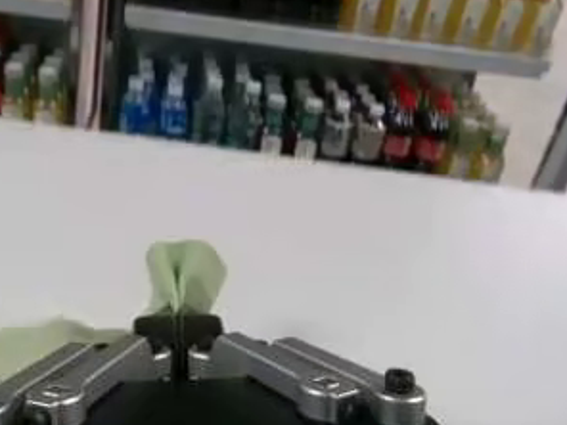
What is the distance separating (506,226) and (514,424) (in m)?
0.21

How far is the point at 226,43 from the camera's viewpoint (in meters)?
1.49

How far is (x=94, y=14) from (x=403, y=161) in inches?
28.70

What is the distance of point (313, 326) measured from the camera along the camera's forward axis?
345mm

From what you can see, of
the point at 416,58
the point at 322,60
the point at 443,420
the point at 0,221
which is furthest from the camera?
the point at 322,60

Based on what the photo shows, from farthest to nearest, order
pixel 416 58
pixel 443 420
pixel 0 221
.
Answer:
pixel 416 58 → pixel 0 221 → pixel 443 420

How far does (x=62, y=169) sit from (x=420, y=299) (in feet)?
0.84

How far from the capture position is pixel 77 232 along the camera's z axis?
371 millimetres

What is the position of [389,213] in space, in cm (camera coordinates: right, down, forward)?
(7.6, 0.1, 48.1)

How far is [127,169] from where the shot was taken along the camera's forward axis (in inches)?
17.95

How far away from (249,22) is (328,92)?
294mm

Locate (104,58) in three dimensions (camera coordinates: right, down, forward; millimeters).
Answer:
(-338, -290, 1167)

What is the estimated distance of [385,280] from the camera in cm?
40.0

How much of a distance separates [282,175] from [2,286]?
0.24m

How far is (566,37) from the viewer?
54.82 inches

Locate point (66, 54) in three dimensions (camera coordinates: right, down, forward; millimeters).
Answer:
(-476, -346, 1344)

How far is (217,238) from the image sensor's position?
15.71 inches

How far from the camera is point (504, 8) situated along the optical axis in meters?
1.33

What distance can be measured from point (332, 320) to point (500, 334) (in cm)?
9.9

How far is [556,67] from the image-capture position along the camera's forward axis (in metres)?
1.41

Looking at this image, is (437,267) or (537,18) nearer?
(437,267)

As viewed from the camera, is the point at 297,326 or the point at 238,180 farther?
the point at 238,180
